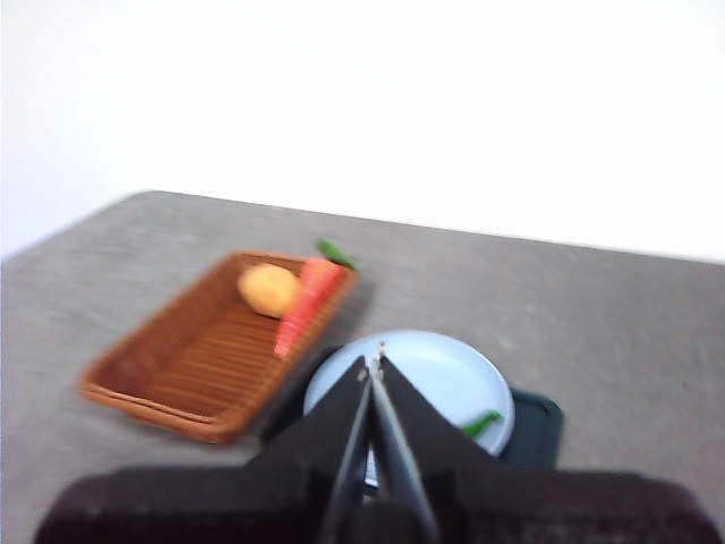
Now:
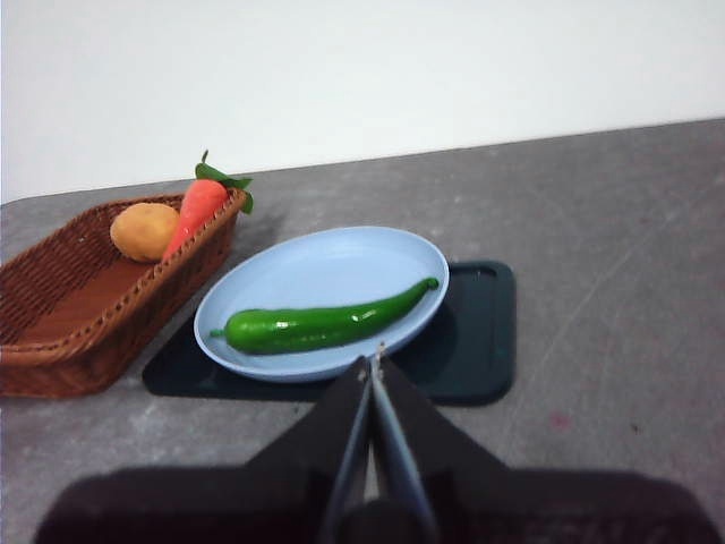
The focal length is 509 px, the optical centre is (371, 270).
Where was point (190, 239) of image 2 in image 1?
[310, 321]
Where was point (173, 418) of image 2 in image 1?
hidden
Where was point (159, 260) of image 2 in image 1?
[277, 320]
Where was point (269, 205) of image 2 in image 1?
[365, 266]
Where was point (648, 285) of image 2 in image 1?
[671, 462]
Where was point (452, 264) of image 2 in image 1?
[514, 391]
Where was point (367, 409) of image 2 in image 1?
on the gripper
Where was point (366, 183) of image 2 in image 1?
[452, 262]
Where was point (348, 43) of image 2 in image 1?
[461, 135]
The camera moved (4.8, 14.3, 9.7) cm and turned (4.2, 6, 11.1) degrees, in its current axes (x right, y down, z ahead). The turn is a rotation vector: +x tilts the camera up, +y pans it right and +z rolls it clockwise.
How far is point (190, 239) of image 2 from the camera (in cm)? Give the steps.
Match in image 1: (310, 321)
Lens distortion: small
Corrected for the turn = (310, 321) rotated by (-4.2, -6, -11.1) degrees = (269, 376)
Shift in y = 376 − 239 = 137 px
Pixels from centre = 376 − 270 = 106 px
Depth = (focal length × move down − pixels from centre × move ahead) ÷ shift = (509 × 14.3 − 106 × 9.7) ÷ 137 = (7278.7 − 1028.2) ÷ 137 = 6250.5 ÷ 137 = 45.6 cm
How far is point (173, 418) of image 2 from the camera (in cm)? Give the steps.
Match in image 1: hidden, so can't triangulate
Estimated depth ≈ 33.9 cm
